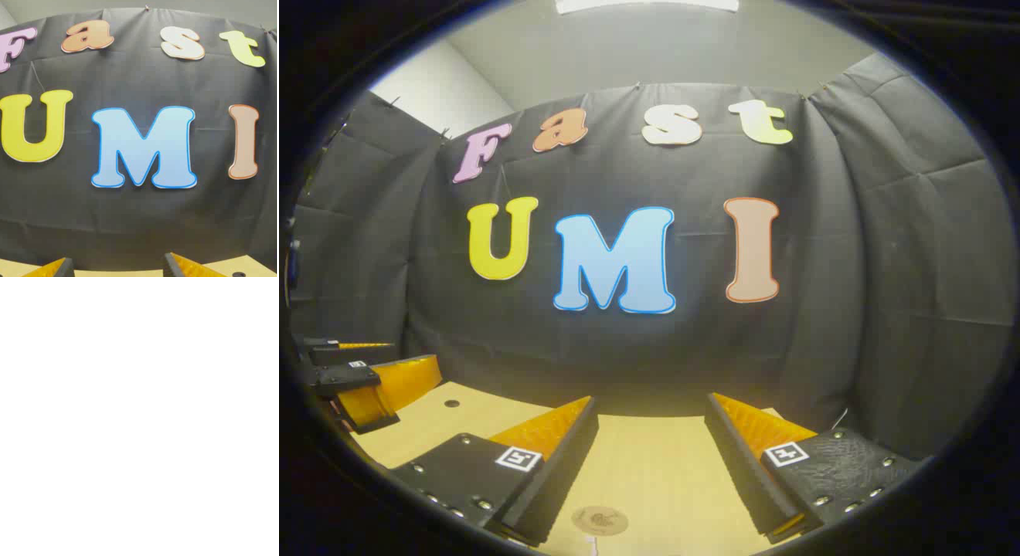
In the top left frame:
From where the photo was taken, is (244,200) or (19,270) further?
(244,200)

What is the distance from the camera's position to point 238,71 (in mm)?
918

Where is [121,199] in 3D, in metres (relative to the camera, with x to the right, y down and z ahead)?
(-0.072, 0.296, 0.806)

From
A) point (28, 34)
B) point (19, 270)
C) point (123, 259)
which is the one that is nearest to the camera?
point (19, 270)

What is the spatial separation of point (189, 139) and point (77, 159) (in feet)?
1.649

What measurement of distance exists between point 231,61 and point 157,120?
1.925 ft

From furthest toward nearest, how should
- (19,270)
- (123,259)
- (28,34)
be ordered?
(28,34)
(123,259)
(19,270)

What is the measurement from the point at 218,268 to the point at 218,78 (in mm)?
1042

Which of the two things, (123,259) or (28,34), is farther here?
(28,34)

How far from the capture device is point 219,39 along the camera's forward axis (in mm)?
948

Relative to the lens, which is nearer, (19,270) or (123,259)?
(19,270)

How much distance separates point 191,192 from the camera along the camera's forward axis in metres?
0.832

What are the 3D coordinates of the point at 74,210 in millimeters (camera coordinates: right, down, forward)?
(-280, 356, 777)

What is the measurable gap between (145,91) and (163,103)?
0.102 metres

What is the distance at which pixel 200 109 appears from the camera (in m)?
0.887

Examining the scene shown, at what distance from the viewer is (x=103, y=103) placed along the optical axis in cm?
86.2

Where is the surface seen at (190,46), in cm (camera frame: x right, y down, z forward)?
(28.0, -55.4, 91.2)

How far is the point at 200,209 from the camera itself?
817mm

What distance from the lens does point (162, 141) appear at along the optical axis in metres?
0.850

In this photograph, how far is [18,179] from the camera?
0.770m

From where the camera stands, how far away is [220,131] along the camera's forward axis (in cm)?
87.8

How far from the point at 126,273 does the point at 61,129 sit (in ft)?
2.570

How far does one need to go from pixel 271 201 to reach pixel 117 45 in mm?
1172
